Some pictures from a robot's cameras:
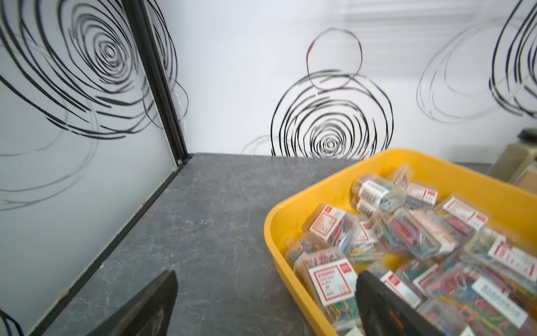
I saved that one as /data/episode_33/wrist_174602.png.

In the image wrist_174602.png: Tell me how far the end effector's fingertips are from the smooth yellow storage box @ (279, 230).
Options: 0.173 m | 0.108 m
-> 0.173 m
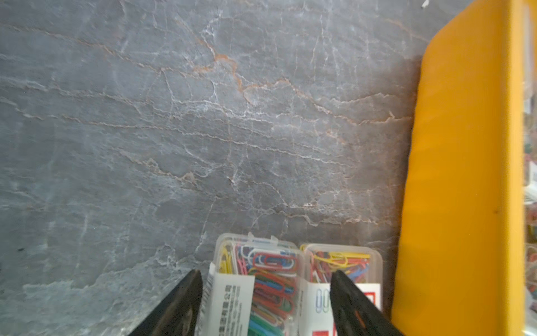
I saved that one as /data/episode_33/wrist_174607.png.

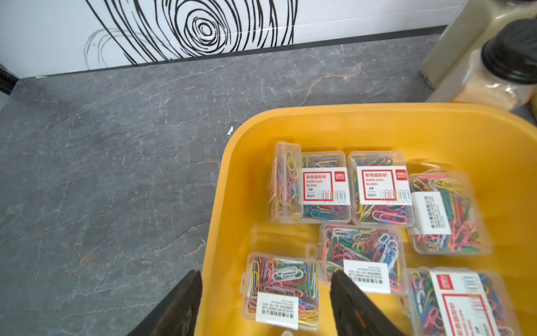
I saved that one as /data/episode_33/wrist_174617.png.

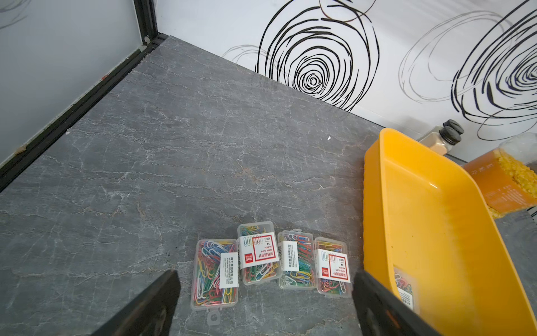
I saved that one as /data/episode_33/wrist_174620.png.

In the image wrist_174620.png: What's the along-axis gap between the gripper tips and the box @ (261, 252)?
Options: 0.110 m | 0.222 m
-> 0.110 m
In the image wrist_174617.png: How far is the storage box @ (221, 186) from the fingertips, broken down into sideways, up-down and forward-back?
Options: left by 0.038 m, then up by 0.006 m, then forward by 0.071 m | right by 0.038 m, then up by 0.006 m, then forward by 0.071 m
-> left by 0.038 m, then up by 0.006 m, then forward by 0.071 m
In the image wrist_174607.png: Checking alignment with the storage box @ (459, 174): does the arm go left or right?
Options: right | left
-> right
